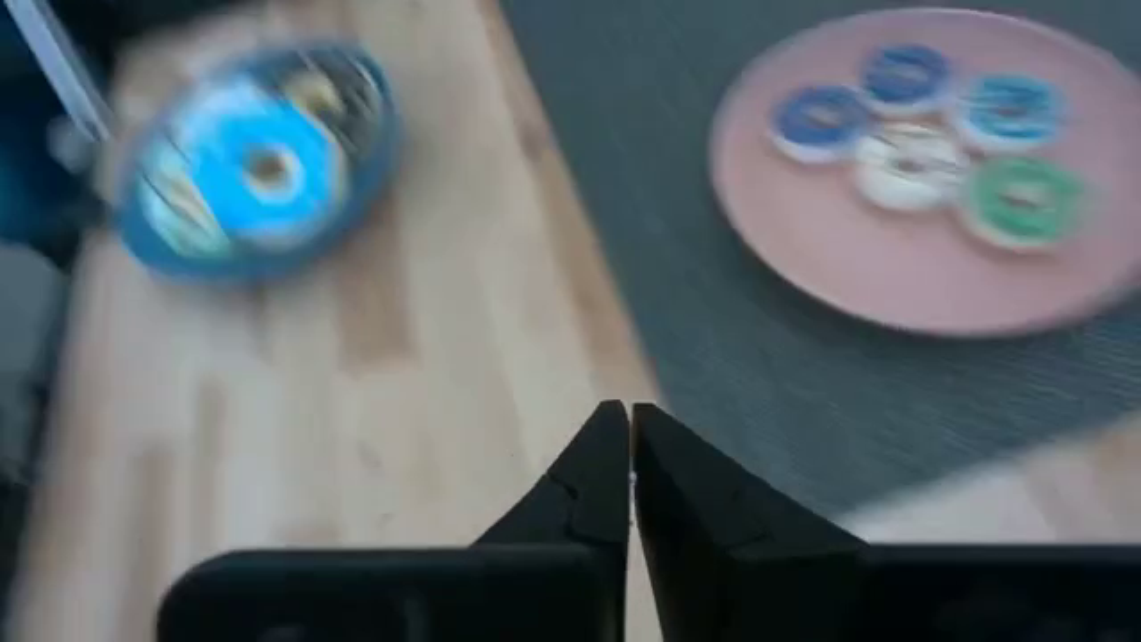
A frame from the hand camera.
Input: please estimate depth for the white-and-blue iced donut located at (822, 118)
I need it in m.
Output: 0.306 meters.
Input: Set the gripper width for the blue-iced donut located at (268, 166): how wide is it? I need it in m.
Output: 0.083 meters.
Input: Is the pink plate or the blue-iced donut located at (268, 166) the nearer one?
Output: The pink plate.
